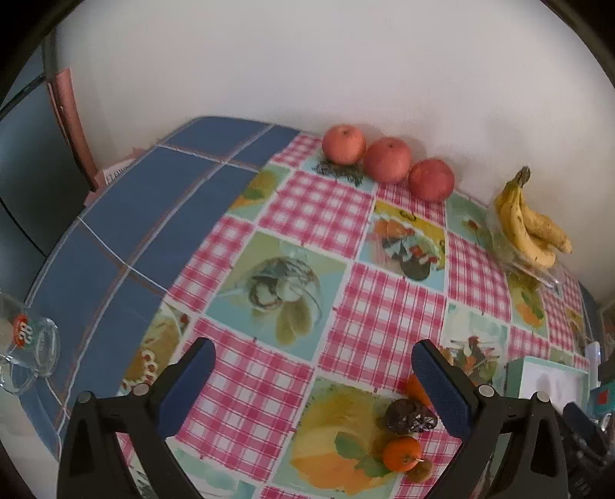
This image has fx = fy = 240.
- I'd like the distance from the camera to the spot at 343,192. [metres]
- about 0.320 m
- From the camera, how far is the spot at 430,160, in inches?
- about 12.2 in
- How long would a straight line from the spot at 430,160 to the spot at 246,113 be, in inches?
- about 15.2 in
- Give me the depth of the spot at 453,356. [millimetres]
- about 219 mm
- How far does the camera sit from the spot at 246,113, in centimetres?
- about 41.9 cm
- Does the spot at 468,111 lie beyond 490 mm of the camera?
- no
